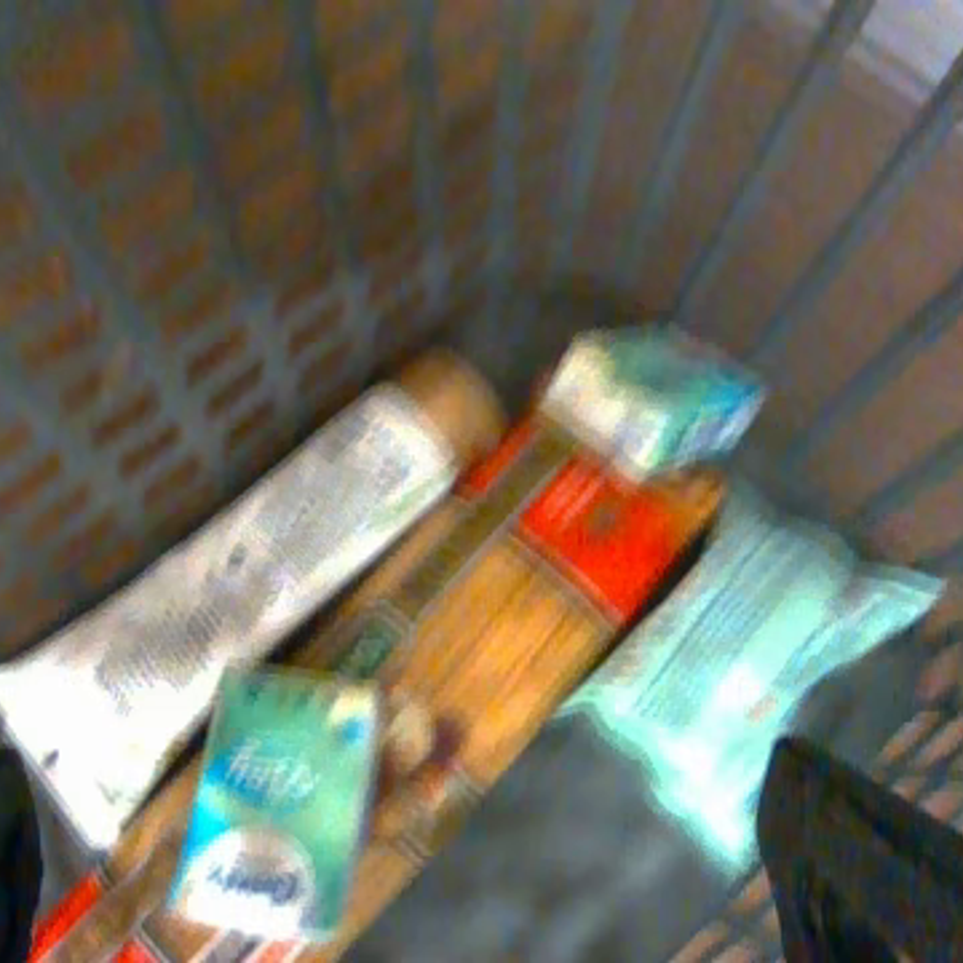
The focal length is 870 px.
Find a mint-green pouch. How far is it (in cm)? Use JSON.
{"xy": [753, 656], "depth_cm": 30.1}
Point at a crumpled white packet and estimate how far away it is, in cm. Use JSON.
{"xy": [239, 579], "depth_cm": 32.1}
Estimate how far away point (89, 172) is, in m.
0.204
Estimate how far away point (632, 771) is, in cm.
32.2
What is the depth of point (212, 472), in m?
0.334
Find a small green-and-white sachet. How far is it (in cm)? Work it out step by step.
Location: (274, 801)
Opposite edges: (195, 783), (366, 828)
Span in pixels = √((366 − 195)² + (828 − 783)²) = 177 px
Physical span ≈ 5.5 cm
Distance = focal length × physical span / span in pixels = 870 × 5.5 / 177 = 27.0 cm
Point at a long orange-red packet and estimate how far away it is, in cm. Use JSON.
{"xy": [522, 603], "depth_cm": 31.2}
